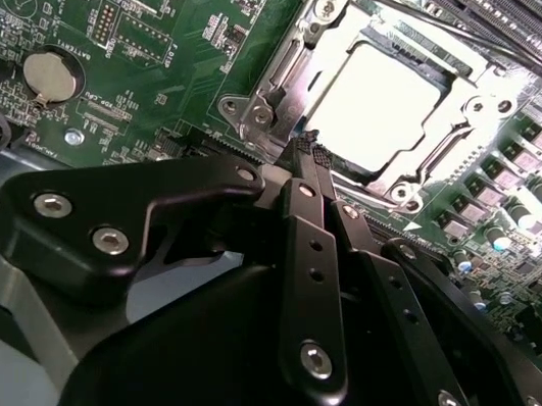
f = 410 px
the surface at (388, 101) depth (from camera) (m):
0.151
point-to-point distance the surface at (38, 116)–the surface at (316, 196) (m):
0.127
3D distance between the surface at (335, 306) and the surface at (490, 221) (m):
0.145
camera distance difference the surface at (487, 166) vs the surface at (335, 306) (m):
0.095
